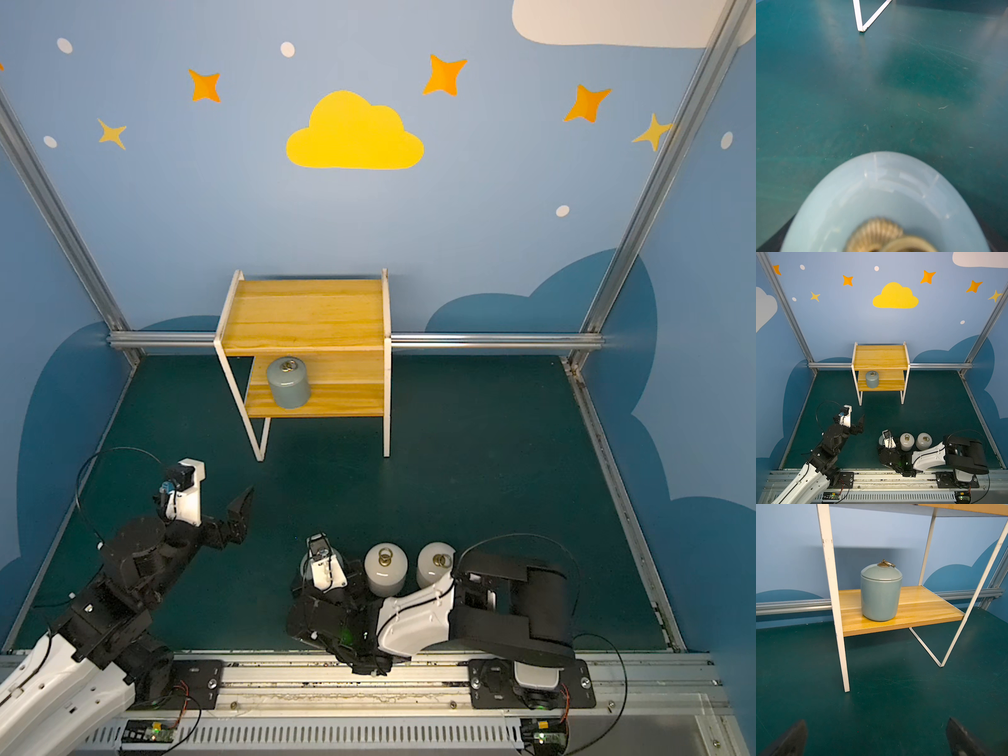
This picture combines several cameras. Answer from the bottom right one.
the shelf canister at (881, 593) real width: 6.9 cm.
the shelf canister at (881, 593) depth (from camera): 23.2 cm.
